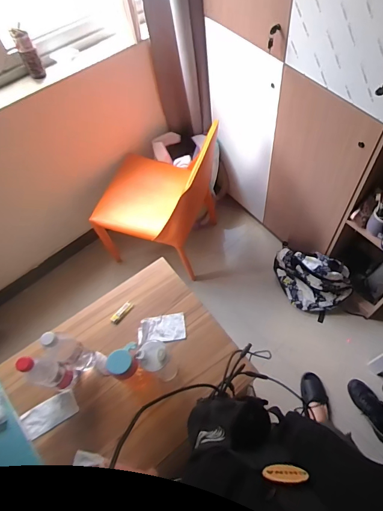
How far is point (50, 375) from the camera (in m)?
0.808
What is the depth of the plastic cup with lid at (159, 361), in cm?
87.0
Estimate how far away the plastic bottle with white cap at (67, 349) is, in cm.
86.4
